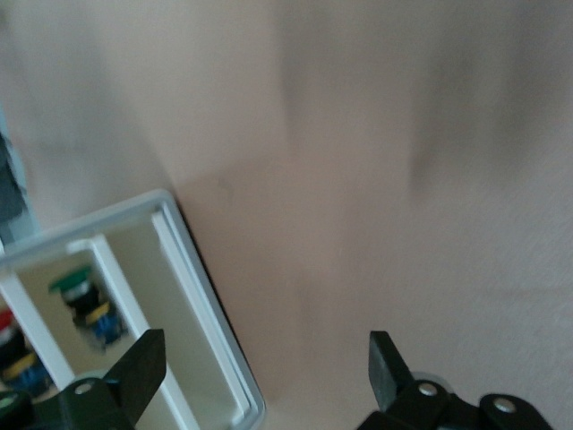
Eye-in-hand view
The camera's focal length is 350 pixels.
Prompt: Give a pixel on the green cap, and its distance along the optical axis in cm.
Response: <72, 281>, 31.2 centimeters

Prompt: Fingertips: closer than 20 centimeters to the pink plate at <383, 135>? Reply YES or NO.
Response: Can't see any pink plate.

